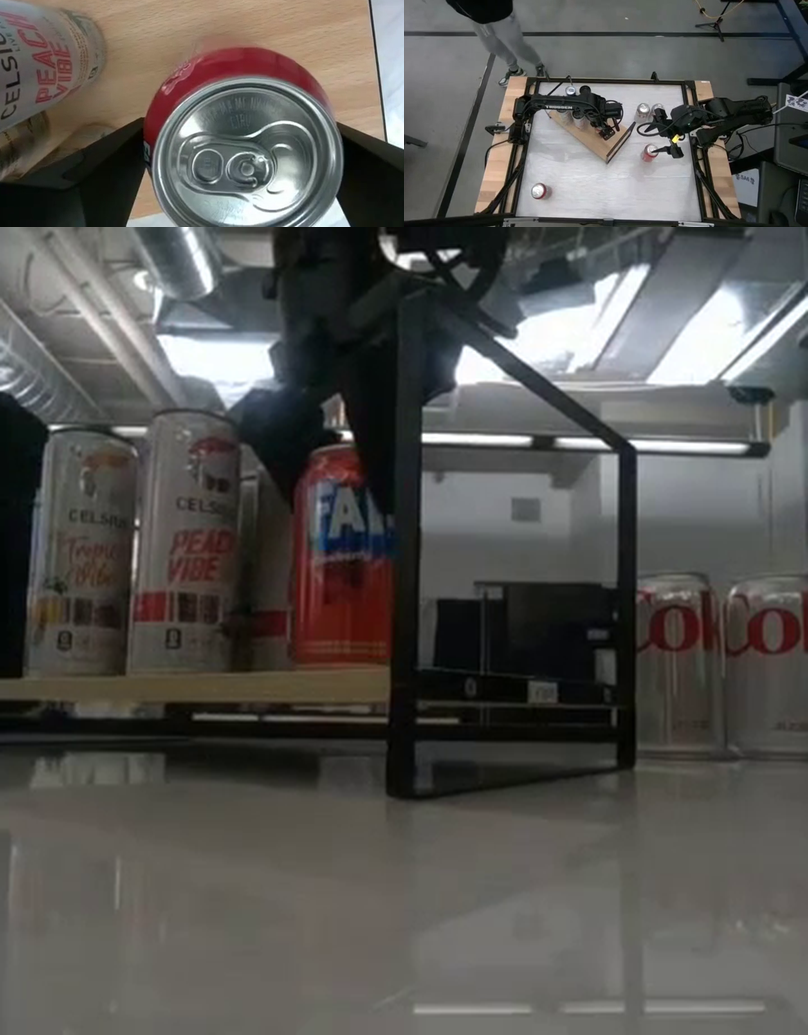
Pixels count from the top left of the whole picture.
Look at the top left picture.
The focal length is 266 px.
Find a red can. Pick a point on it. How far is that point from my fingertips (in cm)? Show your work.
Where the fingertips would meet: at (230, 128), depth: about 11.0 cm
Red can: at (244, 136), depth: about 7.9 cm
Ahead = object depth - fingertip depth = 7.9 - 11.0 = -3.1 cm
Right of the fingertips: about 0.2 cm
Down from the fingertips: about -0.3 cm
Straight-line distance = sqrt(ahead^2 + right^2 + down^2) = sqrt((-3.1)^2 + 0.2^2 + (-0.3)^2) = 3.1 cm
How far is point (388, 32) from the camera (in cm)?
22.9
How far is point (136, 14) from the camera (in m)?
0.176
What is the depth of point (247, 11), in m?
0.175
